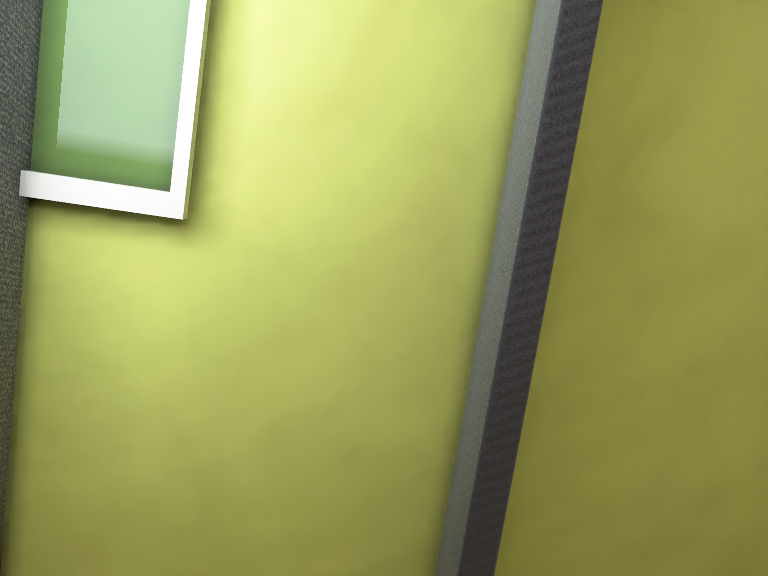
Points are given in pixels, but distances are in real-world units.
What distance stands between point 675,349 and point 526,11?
83.8 centimetres

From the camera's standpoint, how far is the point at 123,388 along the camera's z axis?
1359mm

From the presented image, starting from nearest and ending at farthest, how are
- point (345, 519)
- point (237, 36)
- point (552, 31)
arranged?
point (552, 31), point (237, 36), point (345, 519)

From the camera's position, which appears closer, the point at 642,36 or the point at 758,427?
the point at 642,36

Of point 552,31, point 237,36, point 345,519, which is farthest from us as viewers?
point 345,519

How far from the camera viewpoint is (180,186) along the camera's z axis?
1249 millimetres

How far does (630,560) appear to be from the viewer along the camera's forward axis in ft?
5.04

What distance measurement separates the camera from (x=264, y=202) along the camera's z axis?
4.357 ft

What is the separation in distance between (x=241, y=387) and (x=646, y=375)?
93.9 cm

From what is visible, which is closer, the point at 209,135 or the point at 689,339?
the point at 209,135

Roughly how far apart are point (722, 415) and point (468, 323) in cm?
67.1

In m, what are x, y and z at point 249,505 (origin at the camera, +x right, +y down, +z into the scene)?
(-0.308, 0.497, 1.425)

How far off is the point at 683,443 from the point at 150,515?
126.1 cm

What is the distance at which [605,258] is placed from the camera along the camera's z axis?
4.647ft

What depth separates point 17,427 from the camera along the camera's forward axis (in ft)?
4.43

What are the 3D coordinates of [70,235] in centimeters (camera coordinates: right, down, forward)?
(-65.5, -11.0, 130.1)

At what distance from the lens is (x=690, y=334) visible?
57.61 inches

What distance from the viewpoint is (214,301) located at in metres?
1.35

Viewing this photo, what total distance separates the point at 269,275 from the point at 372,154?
34.3 cm

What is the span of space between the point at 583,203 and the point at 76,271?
1.11m

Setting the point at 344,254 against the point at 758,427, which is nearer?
the point at 344,254

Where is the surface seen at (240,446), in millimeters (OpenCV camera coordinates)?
(-323, 357, 1402)

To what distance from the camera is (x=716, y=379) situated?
1.49m
